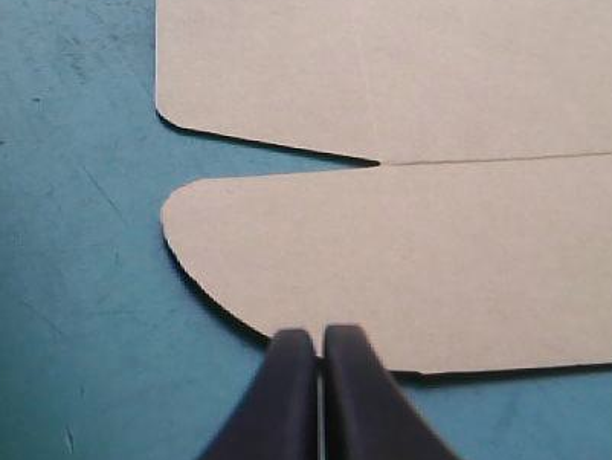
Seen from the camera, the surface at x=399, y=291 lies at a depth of 289 millimetres.
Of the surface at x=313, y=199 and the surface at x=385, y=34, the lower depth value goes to the surface at x=313, y=199.
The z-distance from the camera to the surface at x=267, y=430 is 87 millimetres.
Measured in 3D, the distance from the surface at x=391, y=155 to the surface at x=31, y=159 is 155 millimetres.
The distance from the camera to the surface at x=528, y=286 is 293 millimetres.
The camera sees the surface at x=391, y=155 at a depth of 331 millimetres.
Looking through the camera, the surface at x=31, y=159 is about 321 millimetres away.
